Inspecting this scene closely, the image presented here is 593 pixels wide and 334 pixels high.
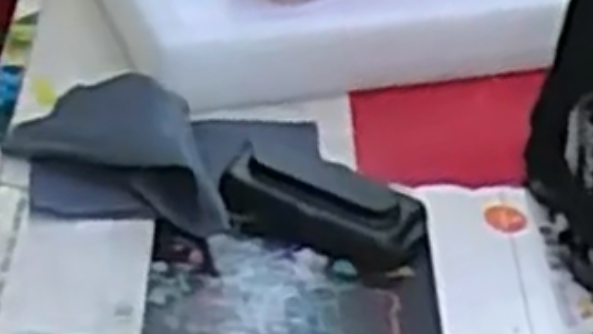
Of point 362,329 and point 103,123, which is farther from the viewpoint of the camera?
point 103,123

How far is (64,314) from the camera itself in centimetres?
64.8

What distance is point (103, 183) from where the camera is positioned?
0.718 meters

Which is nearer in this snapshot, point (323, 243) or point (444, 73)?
point (323, 243)

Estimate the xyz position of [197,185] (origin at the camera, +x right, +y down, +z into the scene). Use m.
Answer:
(-0.051, 0.009, 0.695)

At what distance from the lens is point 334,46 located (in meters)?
0.824

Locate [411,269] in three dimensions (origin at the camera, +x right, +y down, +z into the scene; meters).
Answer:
(0.058, 0.052, 0.699)

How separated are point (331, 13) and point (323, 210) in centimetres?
17.0

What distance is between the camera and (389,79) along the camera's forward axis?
84.3 cm

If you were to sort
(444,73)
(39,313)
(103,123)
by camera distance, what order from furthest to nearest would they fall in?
(444,73) → (103,123) → (39,313)

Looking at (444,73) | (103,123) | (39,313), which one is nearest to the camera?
(39,313)

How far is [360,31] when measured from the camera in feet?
2.712

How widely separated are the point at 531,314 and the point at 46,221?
0.832ft

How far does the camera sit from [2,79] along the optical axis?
31.96 inches

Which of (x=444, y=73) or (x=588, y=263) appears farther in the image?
(x=444, y=73)

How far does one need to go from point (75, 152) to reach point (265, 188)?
0.104 metres

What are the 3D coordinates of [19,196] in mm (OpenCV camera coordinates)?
(-149, 16, 718)

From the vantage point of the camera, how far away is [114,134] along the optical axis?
28.73 inches

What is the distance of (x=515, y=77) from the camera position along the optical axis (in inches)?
33.83

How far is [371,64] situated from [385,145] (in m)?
0.057

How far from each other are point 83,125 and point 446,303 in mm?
221

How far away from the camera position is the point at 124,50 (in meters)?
0.822

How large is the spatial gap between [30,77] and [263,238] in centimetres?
19.4
